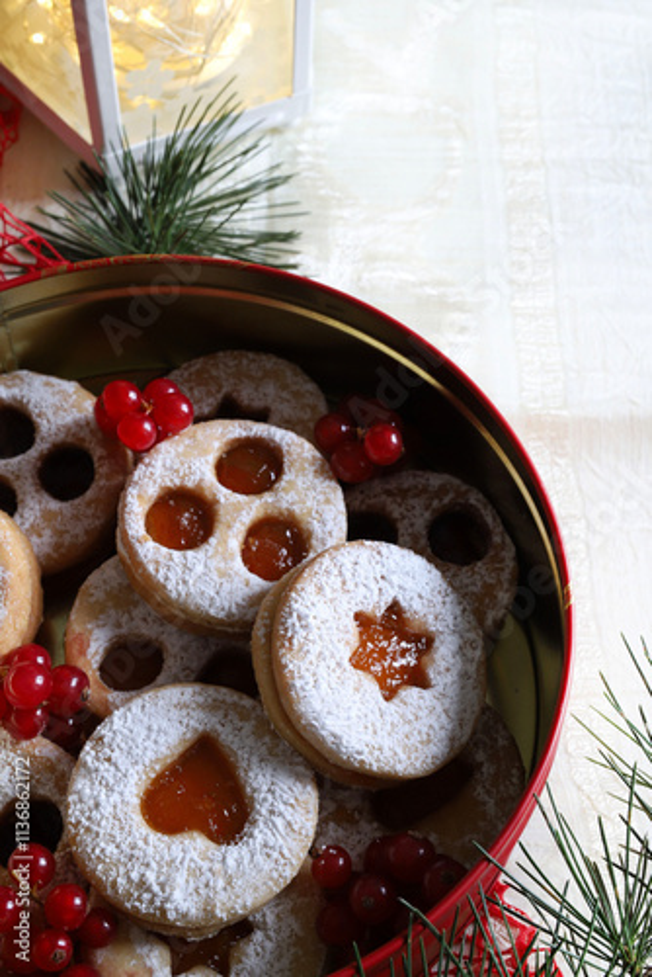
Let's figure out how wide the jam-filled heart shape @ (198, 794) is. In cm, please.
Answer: 2.3 centimeters
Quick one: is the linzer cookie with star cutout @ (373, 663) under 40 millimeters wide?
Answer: nope
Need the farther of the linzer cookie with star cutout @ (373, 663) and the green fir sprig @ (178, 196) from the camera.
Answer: the green fir sprig
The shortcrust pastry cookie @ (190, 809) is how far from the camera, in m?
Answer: 0.363 meters
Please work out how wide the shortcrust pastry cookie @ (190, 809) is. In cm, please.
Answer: 5.7 centimeters
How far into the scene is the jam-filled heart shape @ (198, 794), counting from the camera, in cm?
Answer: 36.5 centimeters
